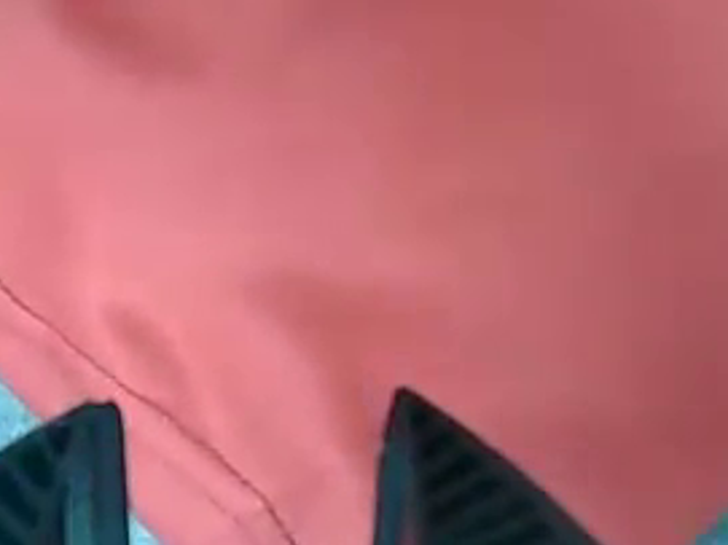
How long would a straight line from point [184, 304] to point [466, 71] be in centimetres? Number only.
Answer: 6.1
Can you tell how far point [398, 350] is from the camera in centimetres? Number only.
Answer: 22.2
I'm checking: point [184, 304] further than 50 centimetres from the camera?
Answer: No.
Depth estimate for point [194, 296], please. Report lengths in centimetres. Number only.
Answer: 20.8
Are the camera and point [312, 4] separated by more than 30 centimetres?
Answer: No.
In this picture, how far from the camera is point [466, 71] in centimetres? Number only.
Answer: 20.3
